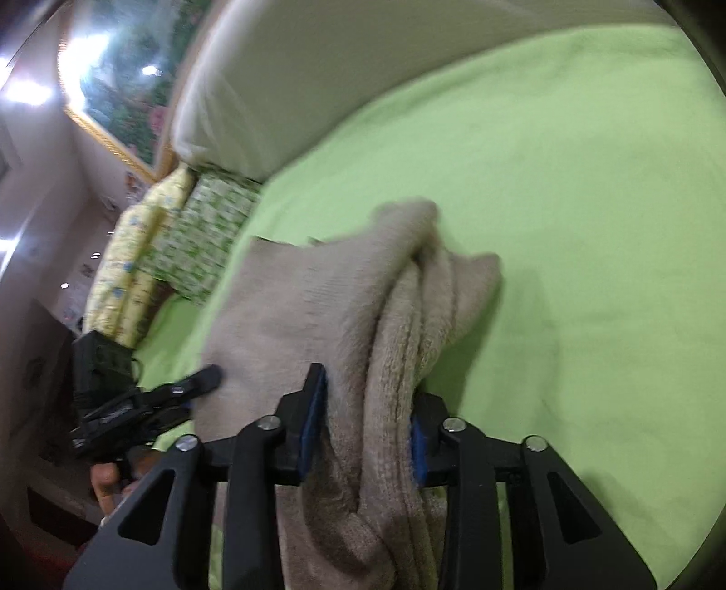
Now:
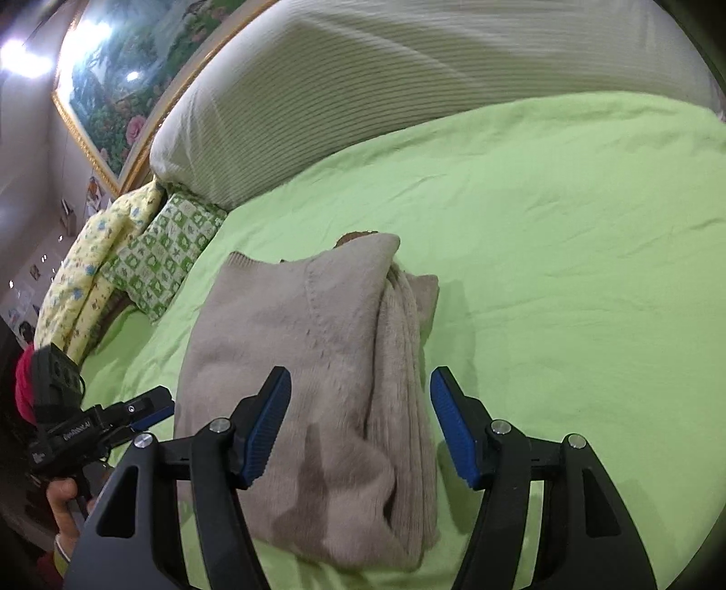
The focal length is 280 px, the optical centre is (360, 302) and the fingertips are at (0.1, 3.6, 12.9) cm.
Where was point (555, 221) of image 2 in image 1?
[653, 184]
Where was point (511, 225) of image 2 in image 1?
[598, 185]
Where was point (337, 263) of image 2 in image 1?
[354, 244]
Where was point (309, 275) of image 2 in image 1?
[325, 258]
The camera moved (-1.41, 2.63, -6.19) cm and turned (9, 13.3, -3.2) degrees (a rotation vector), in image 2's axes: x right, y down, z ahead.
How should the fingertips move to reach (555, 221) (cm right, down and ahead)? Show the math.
Same point in image 1: (653, 184)
Lens distortion: too large to triangulate
Depth by eye ≈ 19.6 cm
Right of the camera ≈ 17.3 cm
Down from the camera ≈ -7.1 cm
From the fingertips = (right, down, depth) - fingertips = (17.3, -7.1, 19.6) - (0.1, 3.6, 12.9) = (17.2, -10.7, 6.7) cm
Between the fingers? no
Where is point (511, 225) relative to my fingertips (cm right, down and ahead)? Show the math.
Same point in image 1: (598, 185)
Lens distortion: too large to triangulate
Depth by eye ≈ 22.3 cm
Right of the camera ≈ 13.9 cm
Down from the camera ≈ -7.0 cm
From the fingertips = (right, down, depth) - fingertips = (13.9, -7.0, 22.3) - (0.1, 3.6, 12.9) = (13.8, -10.6, 9.4) cm
Between the fingers? no
